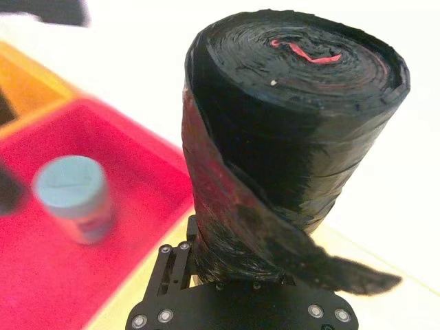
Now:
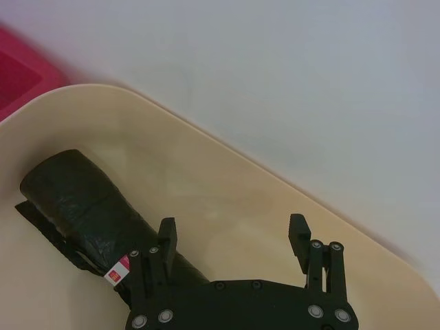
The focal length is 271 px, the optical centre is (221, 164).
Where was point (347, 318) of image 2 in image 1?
on the gripper
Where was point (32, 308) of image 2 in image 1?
out of view
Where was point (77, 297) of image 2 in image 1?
out of view
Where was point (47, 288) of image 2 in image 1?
out of view
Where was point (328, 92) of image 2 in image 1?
out of view
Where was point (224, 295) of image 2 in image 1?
on the gripper
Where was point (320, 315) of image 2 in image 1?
on the gripper
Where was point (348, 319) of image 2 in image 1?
on the gripper
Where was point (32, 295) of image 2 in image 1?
out of view
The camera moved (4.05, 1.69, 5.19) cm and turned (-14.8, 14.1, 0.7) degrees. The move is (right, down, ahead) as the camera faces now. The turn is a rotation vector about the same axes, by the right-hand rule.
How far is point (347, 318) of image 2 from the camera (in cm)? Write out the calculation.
In image 1: it moves with the camera, so can't triangulate
Depth by eye ≈ 9.6 cm
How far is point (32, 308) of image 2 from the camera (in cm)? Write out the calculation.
In image 1: out of view, so can't triangulate
Depth by eye ≈ 18.0 cm
